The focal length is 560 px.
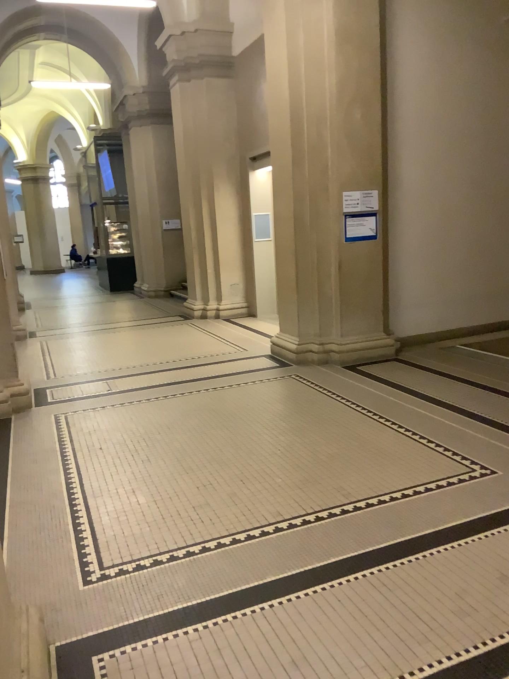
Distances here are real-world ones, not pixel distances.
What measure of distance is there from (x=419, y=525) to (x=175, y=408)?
255cm

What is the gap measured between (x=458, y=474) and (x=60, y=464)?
2.53 m

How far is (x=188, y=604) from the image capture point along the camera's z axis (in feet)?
7.52

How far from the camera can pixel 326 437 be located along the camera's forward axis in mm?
4020

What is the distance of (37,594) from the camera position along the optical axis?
2.39 m

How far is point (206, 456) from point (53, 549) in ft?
4.21

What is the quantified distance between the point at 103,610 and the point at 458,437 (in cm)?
258

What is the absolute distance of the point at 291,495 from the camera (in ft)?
10.5

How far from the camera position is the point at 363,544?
2.66m

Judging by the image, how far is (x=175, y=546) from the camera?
8.91ft

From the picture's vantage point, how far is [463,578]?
2.38 metres

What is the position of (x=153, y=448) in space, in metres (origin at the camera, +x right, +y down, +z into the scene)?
(-0.70, 0.82, 3.98)

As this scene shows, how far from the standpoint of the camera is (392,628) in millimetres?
2100

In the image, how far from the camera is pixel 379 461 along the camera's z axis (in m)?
3.56

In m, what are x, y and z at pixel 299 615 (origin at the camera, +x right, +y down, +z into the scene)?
(0.18, 1.11, 2.20)

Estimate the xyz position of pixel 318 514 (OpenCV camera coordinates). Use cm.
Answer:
(34, 96, 295)

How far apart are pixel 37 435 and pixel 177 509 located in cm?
180
